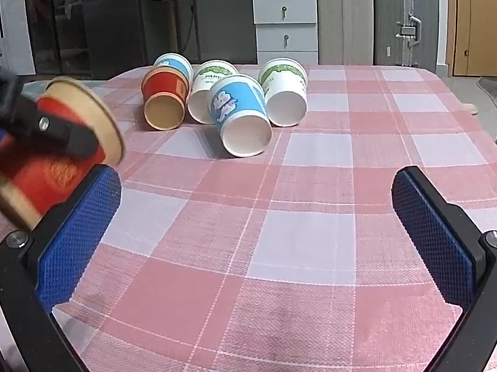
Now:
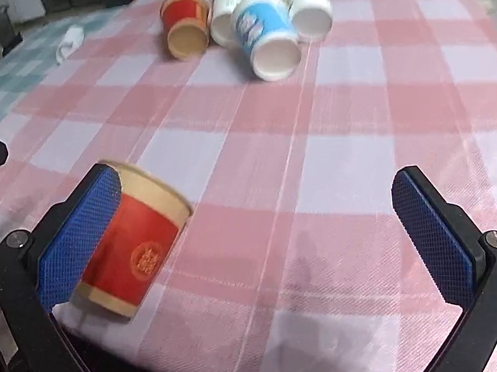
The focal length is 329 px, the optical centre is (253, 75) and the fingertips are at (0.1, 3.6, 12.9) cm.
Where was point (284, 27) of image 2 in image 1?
[258, 107]
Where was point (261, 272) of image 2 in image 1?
[200, 330]
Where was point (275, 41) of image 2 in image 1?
[246, 118]
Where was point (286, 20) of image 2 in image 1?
[261, 101]
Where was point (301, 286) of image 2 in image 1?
[243, 348]
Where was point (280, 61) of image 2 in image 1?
[249, 139]
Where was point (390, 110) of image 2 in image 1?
[354, 191]
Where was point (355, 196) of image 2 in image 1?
[310, 267]
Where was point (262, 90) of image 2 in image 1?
[229, 165]
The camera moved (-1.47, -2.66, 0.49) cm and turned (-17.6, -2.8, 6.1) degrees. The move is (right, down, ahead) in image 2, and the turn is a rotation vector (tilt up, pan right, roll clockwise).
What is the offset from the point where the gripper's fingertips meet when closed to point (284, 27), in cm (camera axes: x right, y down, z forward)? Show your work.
Match in image 1: (258, 107)
Lens distortion: small
Corrected for the turn = (258, 107) rotated by (17.6, 2.8, -6.1) degrees = (272, 3)
Parallax in y = 3 - 27 = -24 px
Pixels from centre = 3 - 75 = -72 px
Depth = (focal length · move down - pixels from centre · move ahead) / parallax = (329 · (-2.66) - (-72) · 0.49) / (-24) = (-875.14 - (-35.28)) / (-24) = -839.86 / (-24) = 35.0 cm
Right of the camera = (x - centre x) · depth / focal length = (284 - 253) · 35.0 / 329 = 3.3 cm
Down from the camera = (y - centre y) · depth / focal length = (27 - 75) · 35.0 / 329 = -5.1 cm
Offset = (right, down, depth) - fingertips = (3.3, -5.1, 35.0) - (0.1, 3.6, 12.9) = (3.2, -8.7, 22.1) cm
Between the fingers? no
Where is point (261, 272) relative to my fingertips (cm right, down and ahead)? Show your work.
Match in image 1: (200, 330)
Lens distortion: too large to triangulate
Depth by eye ≈ 19.0 cm
Right of the camera ≈ 0.5 cm
Down from the camera ≈ 13.1 cm
Offset = (right, down, depth) - fingertips = (0.5, 13.1, 19.0) - (0.1, 3.6, 12.9) = (0.4, 9.5, 6.1) cm
Between the fingers? no
